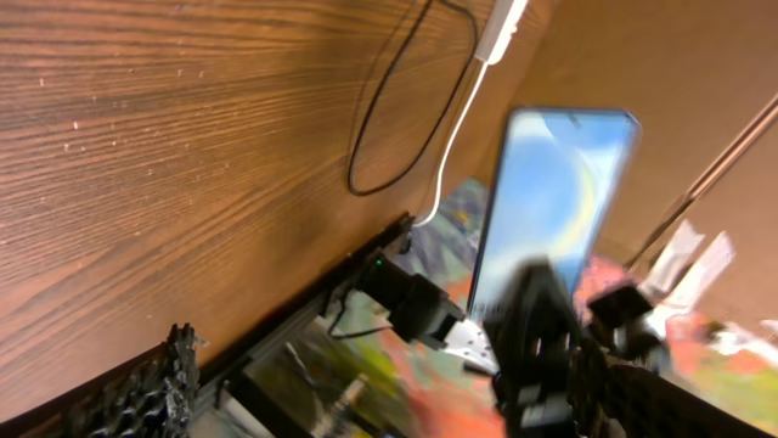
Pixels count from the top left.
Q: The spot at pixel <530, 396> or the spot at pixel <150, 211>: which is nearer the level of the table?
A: spot at pixel <150, 211>
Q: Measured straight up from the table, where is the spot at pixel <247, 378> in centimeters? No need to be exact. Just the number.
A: 3
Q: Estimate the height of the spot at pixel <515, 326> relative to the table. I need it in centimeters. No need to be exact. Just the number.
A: 21
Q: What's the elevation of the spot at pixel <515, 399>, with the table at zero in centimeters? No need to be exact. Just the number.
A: 24
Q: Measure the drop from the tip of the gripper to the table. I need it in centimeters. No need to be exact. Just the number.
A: 17
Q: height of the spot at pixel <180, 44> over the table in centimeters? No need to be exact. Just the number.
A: 0
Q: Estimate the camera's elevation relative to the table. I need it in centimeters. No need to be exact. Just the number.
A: 18
